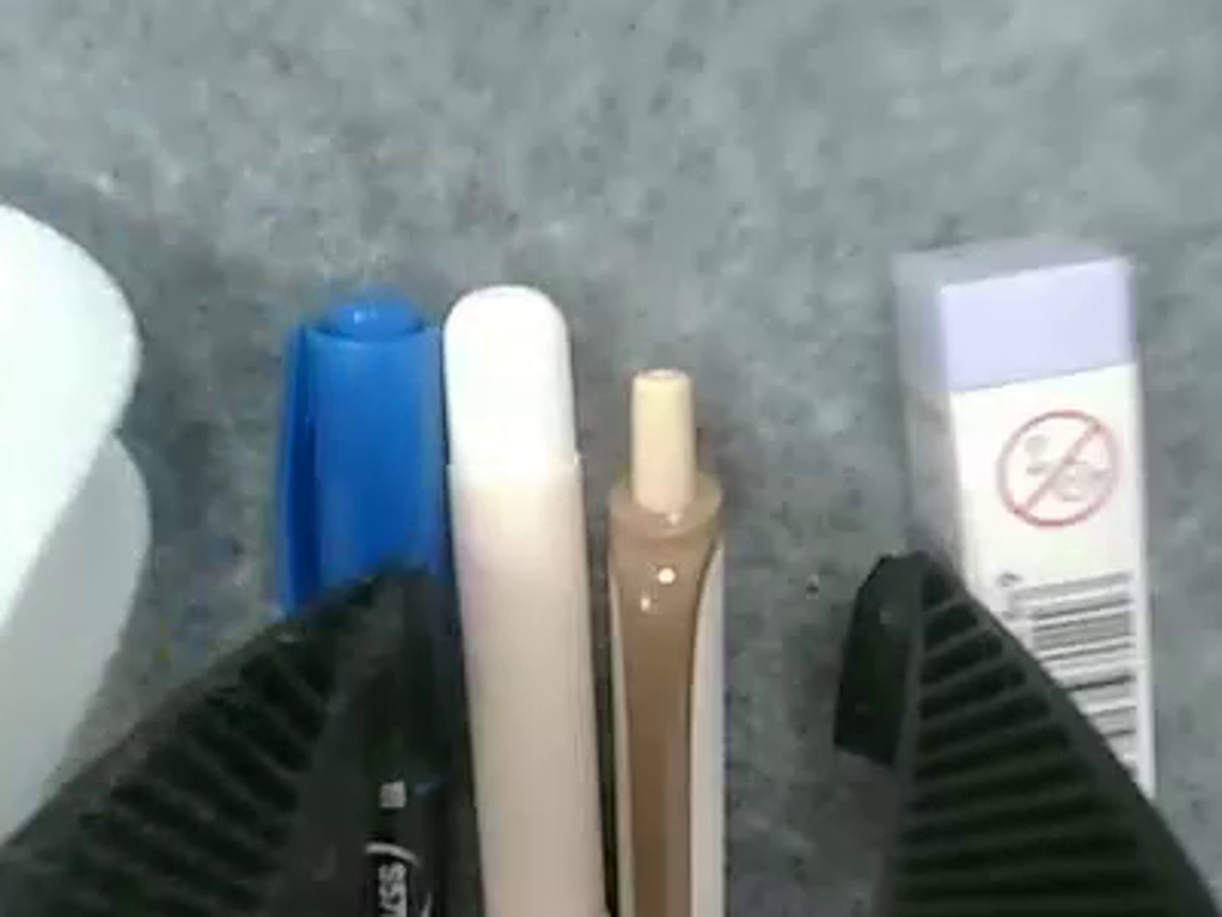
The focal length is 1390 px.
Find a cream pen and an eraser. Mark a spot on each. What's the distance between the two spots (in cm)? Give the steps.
Cream pen: at (514, 536), depth ~ 11.9 cm
Eraser: at (1037, 487), depth ~ 11.3 cm
Gap across the image ~ 4.3 cm
Depth gap = 11.9 - 11.3 = 0.6 cm
Total distance = sqrt(gap across the image**2 + depth gap**2) = sqrt(4.3**2 + 0.6**2) = 4.3 cm
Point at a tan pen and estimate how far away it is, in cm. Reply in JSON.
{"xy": [664, 594], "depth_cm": 12.1}
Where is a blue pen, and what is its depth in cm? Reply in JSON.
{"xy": [352, 456], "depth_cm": 12.0}
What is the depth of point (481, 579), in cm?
12.1
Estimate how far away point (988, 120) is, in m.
0.114
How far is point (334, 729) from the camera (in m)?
0.106
